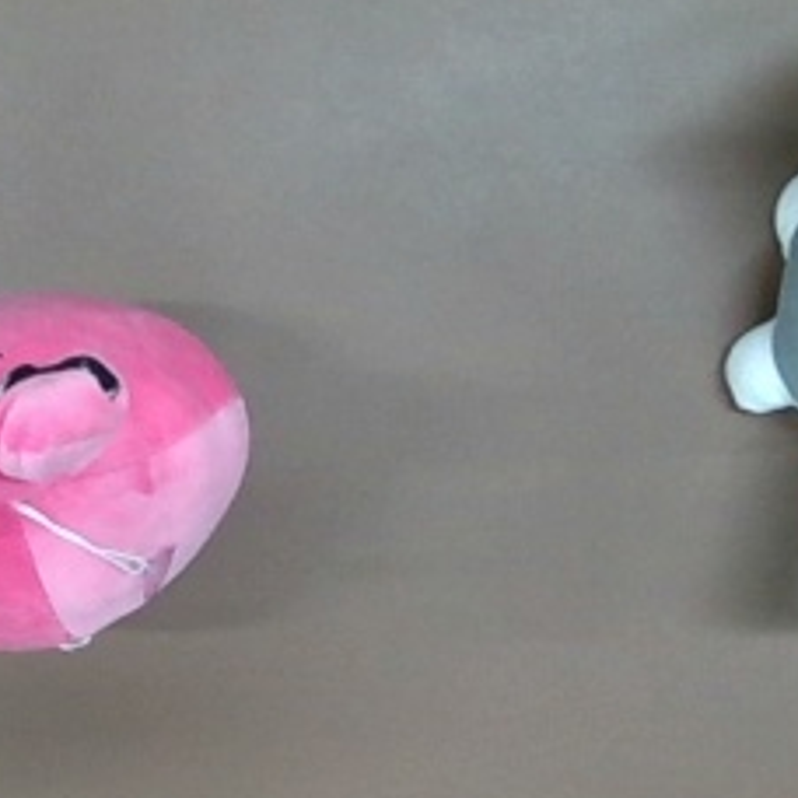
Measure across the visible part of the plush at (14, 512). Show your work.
True size ≈ 13.7 cm
Endpoints: (14, 299), (14, 649)
Size in the image = 649 - 299 = 350 px
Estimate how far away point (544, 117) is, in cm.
60.2
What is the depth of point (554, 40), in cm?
59.5
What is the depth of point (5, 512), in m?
0.489
